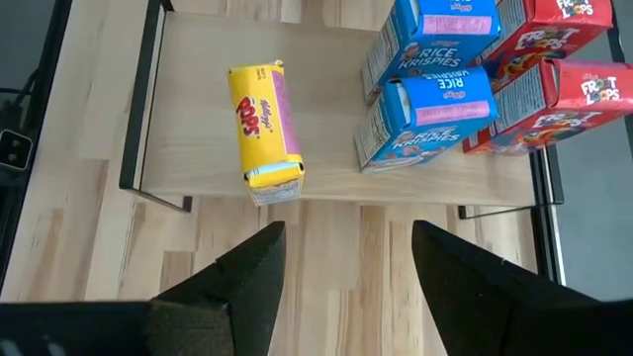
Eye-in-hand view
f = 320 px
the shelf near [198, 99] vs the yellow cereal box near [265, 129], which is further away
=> The shelf
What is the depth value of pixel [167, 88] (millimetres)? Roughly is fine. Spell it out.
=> Three hundred twenty-one millimetres
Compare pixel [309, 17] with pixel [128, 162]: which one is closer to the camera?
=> Pixel [128, 162]
